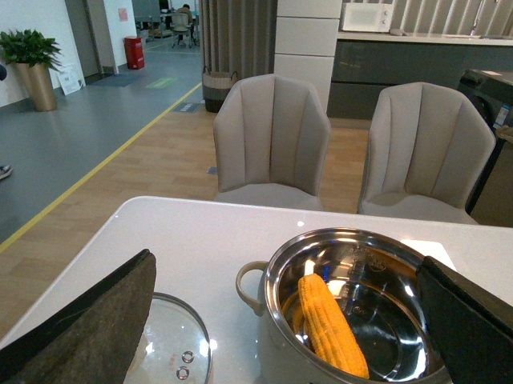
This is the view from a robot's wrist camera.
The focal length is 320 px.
### How far must the arm move sideways so the gripper is aligned with the pot seen at (367,268)? No need to be exact. Don't use digits.
right fifteen centimetres

### Is the fingertip distance to the corn seen at (332,338) shorter than 20 centimetres? Reply YES or NO.
NO

### vertical gripper-frame offset to the pot seen at (367,268)? No need to be exact. Don't use digits.
down twenty-five centimetres

### Would the pot seen at (367,268) remain out ahead of the end effector after it moves 40 centimetres forward? Reply YES or NO.
NO

